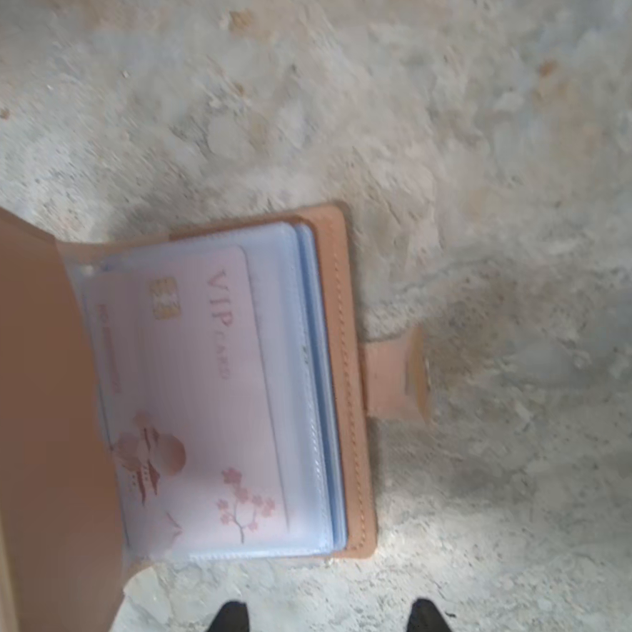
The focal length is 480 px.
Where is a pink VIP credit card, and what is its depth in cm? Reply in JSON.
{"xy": [193, 399], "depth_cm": 15.5}
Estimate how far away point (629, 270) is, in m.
0.141
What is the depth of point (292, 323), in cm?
15.0
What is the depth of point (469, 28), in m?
0.143
